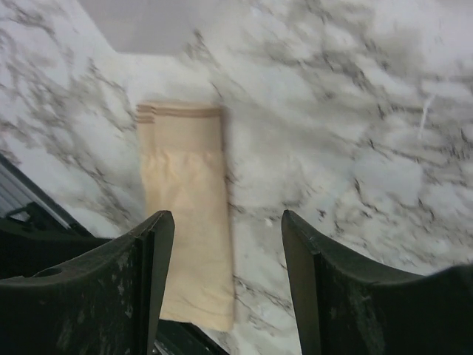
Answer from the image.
Operator: Which direction and how far sideways to align the fingertips with the cloth at (179, 133)?
Robot: Left 4.0cm.
Operator: Along the gripper's pointing direction, how far is the fingertip plane from the cloth at (179, 133)?
Robot: 9.4cm.
